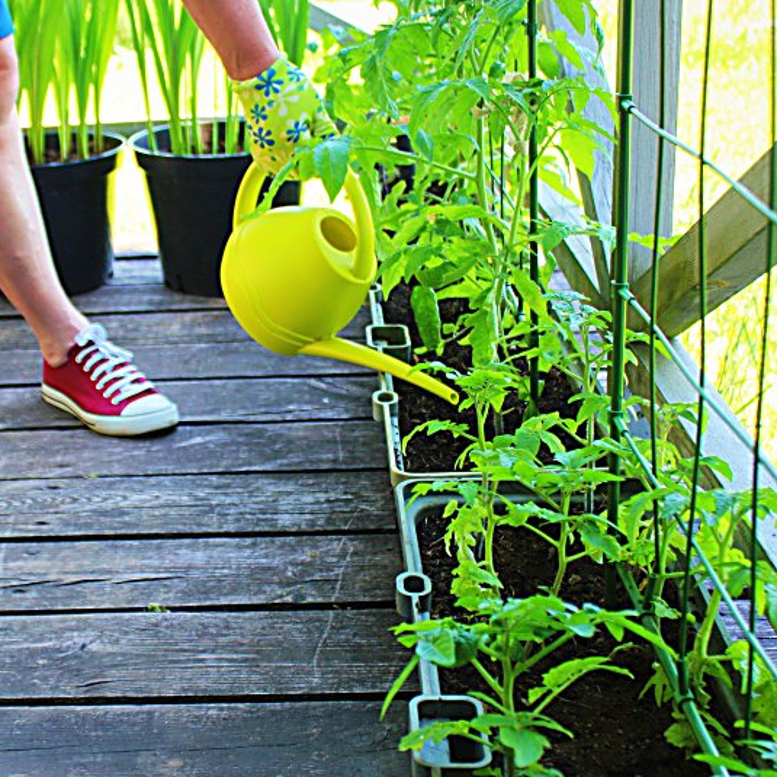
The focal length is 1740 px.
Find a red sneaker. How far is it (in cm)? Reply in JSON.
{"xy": [106, 388], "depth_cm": 277.4}
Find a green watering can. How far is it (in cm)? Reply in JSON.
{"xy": [305, 278], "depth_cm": 245.0}
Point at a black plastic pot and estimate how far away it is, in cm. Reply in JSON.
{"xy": [193, 209], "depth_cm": 323.3}
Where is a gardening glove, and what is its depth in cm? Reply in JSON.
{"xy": [281, 114], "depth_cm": 236.4}
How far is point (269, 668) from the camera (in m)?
2.21
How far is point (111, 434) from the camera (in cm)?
276.5
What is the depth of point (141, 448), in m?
2.72
